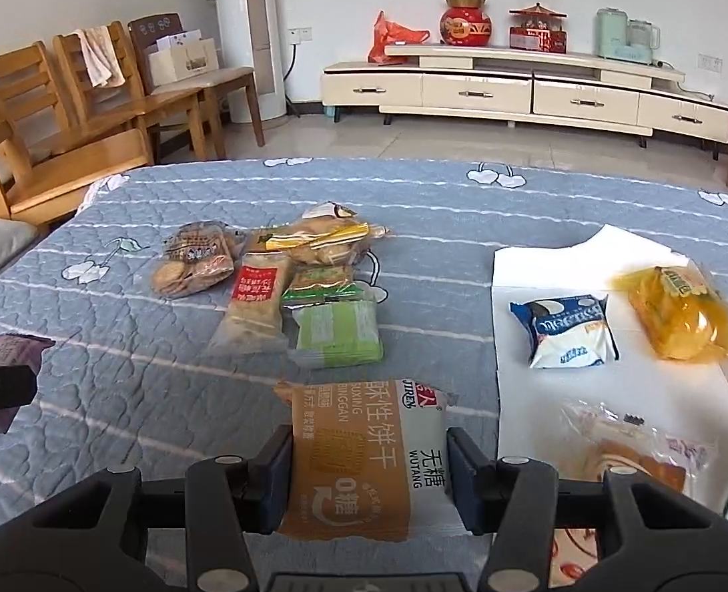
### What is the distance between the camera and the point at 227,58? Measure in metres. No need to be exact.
Roughly 2.6 m

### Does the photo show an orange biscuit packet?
Yes

